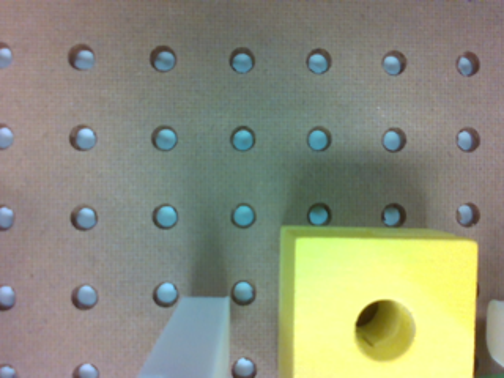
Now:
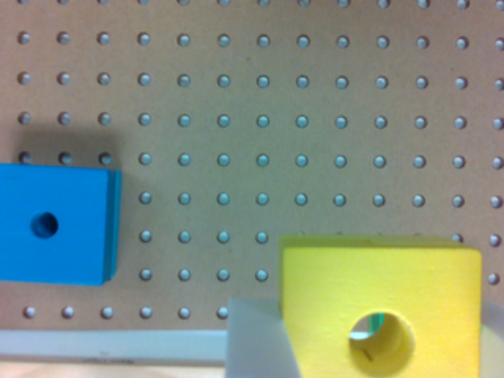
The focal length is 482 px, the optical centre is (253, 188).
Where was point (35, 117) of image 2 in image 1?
out of view
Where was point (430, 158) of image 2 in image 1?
out of view
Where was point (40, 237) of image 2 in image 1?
out of view
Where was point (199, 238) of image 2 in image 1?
[115, 298]
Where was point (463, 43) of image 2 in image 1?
out of view
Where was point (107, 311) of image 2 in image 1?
out of view
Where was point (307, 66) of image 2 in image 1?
out of view
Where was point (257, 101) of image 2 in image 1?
[230, 22]
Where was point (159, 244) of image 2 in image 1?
[33, 314]
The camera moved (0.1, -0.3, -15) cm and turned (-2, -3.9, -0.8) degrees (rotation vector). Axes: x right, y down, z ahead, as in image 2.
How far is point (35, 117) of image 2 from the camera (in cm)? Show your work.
Same point in image 1: out of view, so can't triangulate
Estimated depth ≈ 30.2 cm
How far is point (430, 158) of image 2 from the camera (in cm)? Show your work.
Same point in image 1: out of view, so can't triangulate
Estimated depth ≈ 30.3 cm
